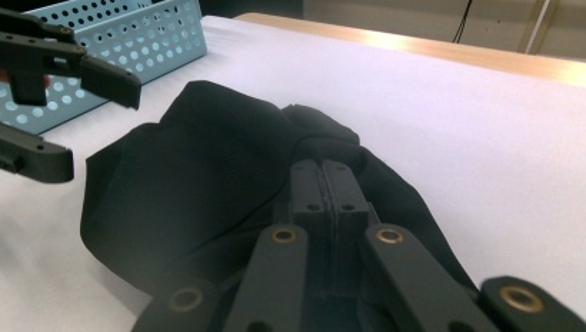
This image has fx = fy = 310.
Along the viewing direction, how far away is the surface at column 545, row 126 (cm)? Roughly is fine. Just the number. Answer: 25
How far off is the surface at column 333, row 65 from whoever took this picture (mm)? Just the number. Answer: 375
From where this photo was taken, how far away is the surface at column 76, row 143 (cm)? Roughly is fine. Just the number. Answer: 32
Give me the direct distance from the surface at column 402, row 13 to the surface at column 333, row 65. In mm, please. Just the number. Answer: 1224
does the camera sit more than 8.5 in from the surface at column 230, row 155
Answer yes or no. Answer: No.
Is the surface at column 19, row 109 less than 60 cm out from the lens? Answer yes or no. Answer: Yes.
